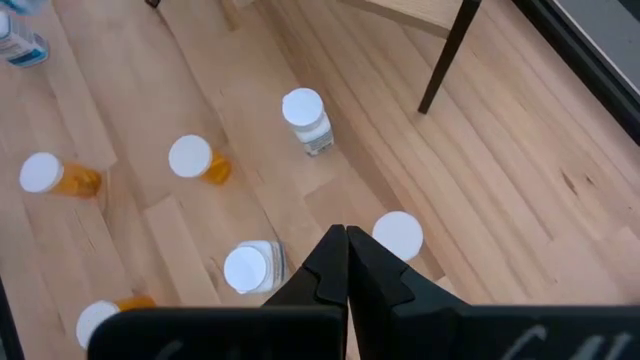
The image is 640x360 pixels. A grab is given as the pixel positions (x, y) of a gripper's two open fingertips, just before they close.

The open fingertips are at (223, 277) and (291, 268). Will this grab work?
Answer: Yes

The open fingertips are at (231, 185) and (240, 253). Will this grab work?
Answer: No

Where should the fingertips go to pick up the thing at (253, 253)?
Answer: [[250, 230], [262, 302]]

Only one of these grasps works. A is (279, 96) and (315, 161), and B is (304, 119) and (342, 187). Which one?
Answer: A

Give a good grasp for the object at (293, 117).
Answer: [[280, 132], [335, 111]]

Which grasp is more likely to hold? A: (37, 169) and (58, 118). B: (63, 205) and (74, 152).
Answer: B

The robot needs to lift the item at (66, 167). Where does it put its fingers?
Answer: [[53, 205], [73, 151]]

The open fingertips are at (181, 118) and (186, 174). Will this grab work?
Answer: No

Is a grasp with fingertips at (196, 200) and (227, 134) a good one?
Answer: Yes

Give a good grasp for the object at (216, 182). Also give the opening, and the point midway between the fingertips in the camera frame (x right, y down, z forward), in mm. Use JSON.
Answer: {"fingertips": [[188, 189], [217, 138]], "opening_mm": 65, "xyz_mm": [-127, -20, 359]}

